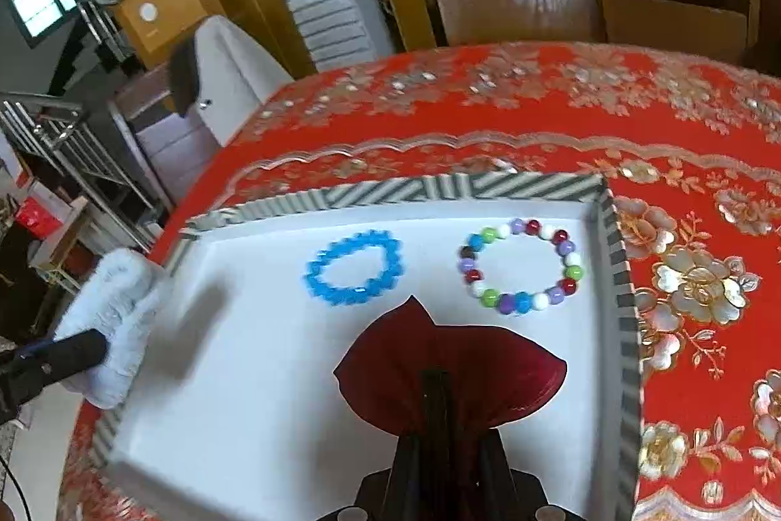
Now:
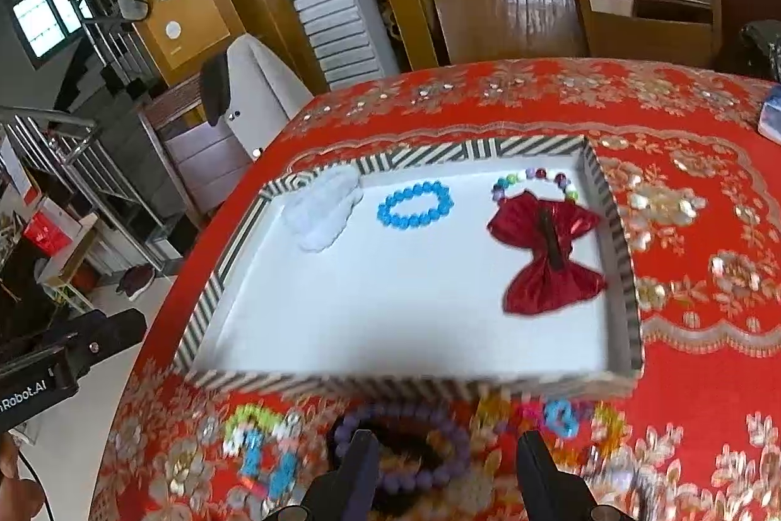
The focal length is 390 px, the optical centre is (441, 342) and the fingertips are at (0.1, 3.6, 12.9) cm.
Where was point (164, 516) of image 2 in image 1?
out of view
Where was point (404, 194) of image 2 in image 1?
[342, 246]
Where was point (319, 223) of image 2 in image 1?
[244, 279]
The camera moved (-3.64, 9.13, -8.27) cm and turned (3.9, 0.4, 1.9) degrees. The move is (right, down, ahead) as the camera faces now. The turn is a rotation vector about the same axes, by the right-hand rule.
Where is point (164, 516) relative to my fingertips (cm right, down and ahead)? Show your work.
Match in image 1: out of view, so can't triangulate
Depth ≈ 22.8 cm
Right of the camera ≈ -21.9 cm
Down from the camera ≈ 13.7 cm
Offset = (right, down, depth) − fingertips = (-21.9, 13.7, 22.8) − (0.1, 3.6, 12.9) = (-22.0, 10.1, 9.9) cm
Between the fingers? no
